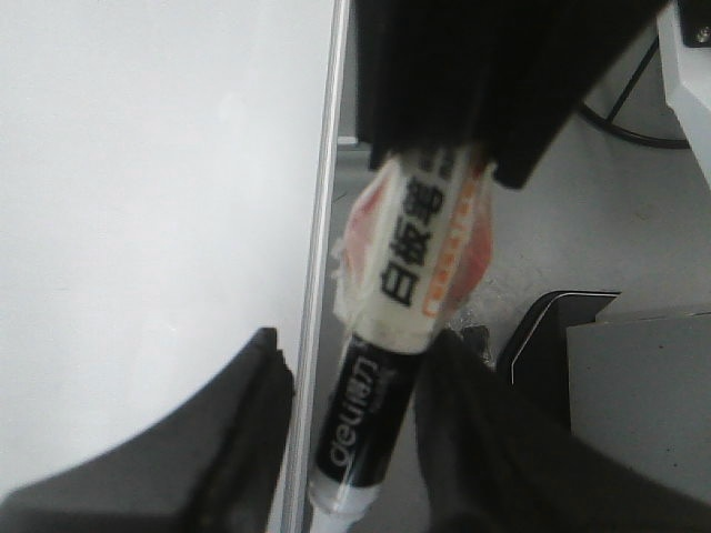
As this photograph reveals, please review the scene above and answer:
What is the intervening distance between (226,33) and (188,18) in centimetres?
3.0

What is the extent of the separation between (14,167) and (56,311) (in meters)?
0.07

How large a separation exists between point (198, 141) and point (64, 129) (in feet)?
0.26

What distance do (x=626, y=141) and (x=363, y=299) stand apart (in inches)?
49.36

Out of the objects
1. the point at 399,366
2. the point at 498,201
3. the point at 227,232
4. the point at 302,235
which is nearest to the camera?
the point at 399,366

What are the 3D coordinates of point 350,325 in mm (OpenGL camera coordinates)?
(-1, -17, -107)

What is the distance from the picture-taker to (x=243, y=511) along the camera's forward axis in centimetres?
8.0

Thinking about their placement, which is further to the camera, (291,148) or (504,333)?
(504,333)

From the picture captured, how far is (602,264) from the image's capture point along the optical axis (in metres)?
1.10

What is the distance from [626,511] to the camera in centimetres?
6.1

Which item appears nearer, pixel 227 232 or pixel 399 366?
pixel 399 366

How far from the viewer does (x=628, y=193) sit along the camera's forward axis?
3.766 feet

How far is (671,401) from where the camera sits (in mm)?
590

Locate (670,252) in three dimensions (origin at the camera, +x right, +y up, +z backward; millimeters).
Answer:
(624, -21, -1091)

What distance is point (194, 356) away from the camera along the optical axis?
323 mm

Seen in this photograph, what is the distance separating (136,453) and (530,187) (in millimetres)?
1189

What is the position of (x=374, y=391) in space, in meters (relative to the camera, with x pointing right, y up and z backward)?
(0.004, -0.029, -0.104)

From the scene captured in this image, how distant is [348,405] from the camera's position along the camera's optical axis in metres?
0.11

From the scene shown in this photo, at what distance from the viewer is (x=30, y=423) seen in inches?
9.93

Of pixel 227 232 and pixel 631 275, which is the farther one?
pixel 631 275

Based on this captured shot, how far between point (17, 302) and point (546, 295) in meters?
0.95

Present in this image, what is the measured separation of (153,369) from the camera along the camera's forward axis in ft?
0.99

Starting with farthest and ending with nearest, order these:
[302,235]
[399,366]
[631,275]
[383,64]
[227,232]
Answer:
[631,275] → [302,235] → [227,232] → [399,366] → [383,64]
